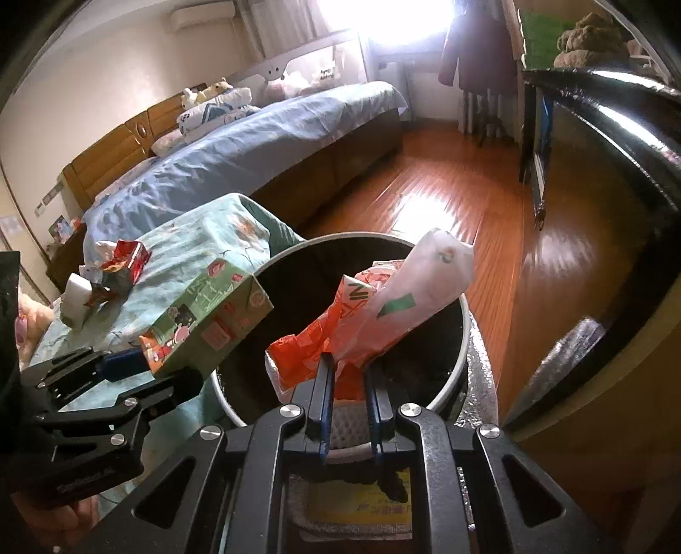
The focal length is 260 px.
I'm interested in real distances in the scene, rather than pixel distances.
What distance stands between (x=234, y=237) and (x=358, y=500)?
392 millimetres

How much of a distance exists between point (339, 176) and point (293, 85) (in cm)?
137.6

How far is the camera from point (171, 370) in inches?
4.70

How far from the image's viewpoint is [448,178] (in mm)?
1260

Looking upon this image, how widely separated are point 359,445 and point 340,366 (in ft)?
0.196

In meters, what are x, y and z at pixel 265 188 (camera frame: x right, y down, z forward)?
(-0.281, -0.363, 0.838)

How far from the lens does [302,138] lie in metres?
0.863

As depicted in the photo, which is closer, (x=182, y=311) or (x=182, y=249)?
(x=182, y=311)

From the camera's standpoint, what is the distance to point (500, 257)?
2.662ft

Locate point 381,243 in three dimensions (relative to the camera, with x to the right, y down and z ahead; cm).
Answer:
(3.4, -4.6, 24.6)

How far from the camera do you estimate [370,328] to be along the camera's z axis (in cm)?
10.9

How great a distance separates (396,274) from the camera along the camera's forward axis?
10.7cm

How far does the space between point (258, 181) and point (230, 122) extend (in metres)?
1.165

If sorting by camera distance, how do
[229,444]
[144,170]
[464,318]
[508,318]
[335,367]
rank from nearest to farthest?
[229,444]
[335,367]
[464,318]
[508,318]
[144,170]

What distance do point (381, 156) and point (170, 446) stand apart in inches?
65.45

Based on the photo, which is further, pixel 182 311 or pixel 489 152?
pixel 489 152

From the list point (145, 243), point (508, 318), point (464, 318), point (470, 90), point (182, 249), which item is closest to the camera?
point (464, 318)

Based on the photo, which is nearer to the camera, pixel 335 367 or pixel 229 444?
pixel 229 444

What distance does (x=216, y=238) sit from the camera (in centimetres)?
28.2

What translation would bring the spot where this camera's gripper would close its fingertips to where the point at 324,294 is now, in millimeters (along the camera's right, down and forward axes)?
(-25, -35, 162)

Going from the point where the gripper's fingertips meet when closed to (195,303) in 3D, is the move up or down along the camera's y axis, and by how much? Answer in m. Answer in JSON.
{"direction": "up", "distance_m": 0.030}

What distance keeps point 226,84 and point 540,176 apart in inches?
80.40

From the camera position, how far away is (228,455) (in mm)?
62

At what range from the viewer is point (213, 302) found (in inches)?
5.42

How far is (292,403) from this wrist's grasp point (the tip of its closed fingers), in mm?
51

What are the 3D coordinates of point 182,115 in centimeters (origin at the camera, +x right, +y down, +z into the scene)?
(-113.3, -123.3, 124.3)

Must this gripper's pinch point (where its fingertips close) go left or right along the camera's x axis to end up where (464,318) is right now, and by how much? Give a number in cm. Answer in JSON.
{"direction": "right", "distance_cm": 7.9}
